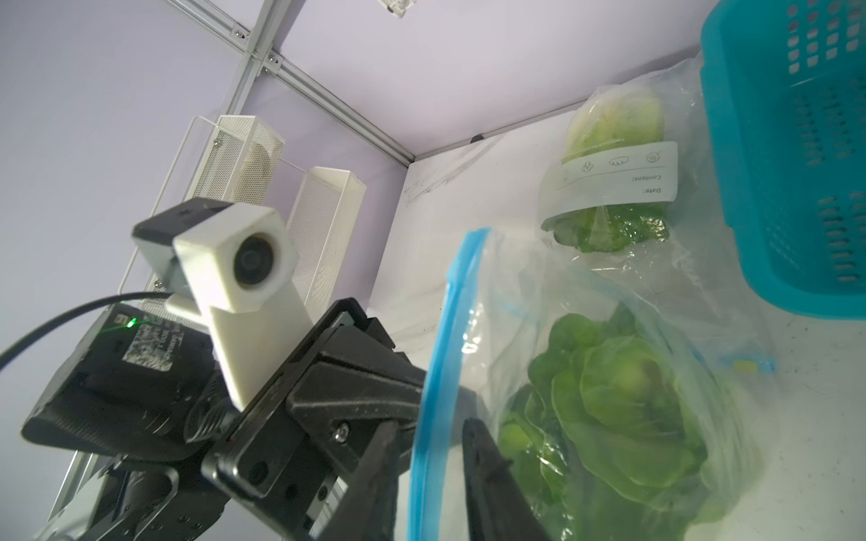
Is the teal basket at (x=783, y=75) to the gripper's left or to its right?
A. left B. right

B

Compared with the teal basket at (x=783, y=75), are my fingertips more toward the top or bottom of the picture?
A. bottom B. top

A

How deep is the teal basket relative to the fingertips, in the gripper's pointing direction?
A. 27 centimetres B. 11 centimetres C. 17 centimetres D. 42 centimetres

A

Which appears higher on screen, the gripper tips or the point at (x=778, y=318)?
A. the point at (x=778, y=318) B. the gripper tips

A

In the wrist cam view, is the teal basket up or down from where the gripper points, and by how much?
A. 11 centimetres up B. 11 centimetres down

A

